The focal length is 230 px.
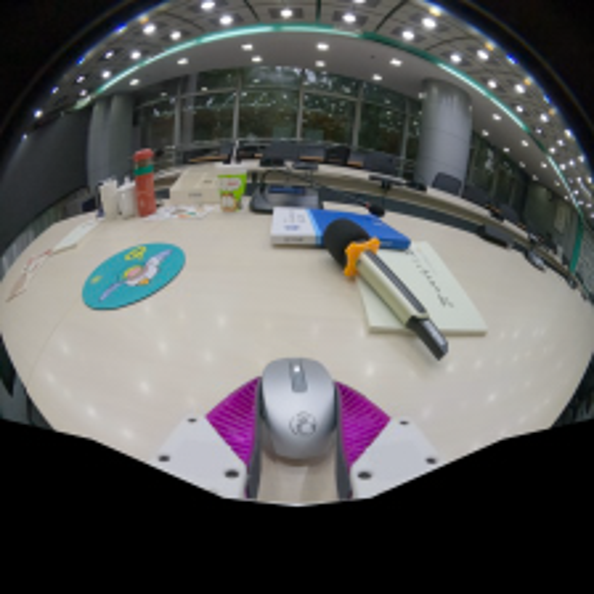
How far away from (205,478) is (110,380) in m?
0.202

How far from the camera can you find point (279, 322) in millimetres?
272

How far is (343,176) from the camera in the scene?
5.096 ft

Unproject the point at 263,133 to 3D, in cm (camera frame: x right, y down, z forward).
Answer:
(-74.2, -359.0, 417.0)

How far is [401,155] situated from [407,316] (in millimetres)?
6052

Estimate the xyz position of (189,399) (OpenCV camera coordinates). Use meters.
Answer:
(-0.097, 0.093, 0.178)

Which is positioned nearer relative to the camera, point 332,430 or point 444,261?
point 332,430

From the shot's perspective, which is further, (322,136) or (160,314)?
(322,136)

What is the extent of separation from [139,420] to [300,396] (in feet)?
0.503

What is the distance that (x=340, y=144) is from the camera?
4.443m

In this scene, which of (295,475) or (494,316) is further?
(494,316)

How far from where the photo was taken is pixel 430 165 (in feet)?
9.658

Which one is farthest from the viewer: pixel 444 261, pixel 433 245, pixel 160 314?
pixel 433 245

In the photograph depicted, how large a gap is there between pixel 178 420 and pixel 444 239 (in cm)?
78.0

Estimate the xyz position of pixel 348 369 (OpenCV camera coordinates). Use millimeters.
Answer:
(52, 74, 223)

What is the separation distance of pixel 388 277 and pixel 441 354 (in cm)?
12.0

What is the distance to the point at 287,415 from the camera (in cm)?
12.8

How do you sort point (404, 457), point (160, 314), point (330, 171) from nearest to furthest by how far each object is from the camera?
point (404, 457) < point (160, 314) < point (330, 171)

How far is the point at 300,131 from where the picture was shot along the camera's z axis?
422.4 cm

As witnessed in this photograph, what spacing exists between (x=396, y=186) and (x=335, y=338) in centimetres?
173.7

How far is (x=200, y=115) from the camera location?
3655 mm

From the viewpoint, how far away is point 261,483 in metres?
0.126

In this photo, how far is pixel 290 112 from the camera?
3902 mm
